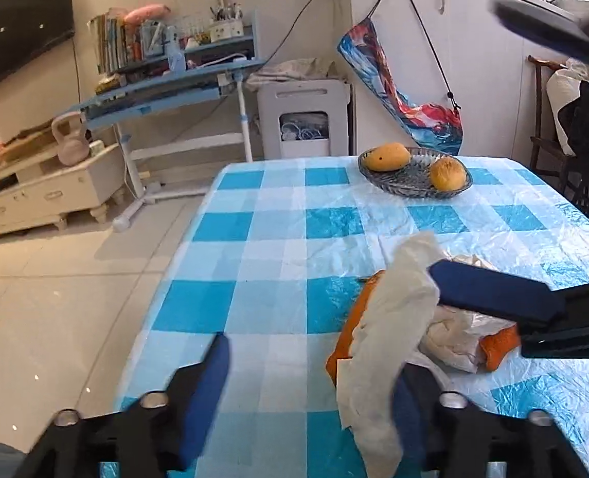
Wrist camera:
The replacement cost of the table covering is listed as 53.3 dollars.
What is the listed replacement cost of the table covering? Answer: The listed replacement cost of the table covering is 53.3 dollars.
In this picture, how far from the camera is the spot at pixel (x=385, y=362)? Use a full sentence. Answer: Measured from the camera, the spot at pixel (x=385, y=362) is 96 millimetres away.
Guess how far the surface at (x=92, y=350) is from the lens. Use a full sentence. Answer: From the look of it, the surface at (x=92, y=350) is 700 millimetres from the camera.
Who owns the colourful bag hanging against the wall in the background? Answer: The photo does not show who owns the hanging bag, so this cannot be determined.
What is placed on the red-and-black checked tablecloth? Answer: The checked tablecloth is blue and white rather than red and black, and it holds a basket with two yellowish-orange items as well as some crumpled white material.
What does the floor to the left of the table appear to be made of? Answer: The floor appears to be made of smooth, light-coloured tiles.
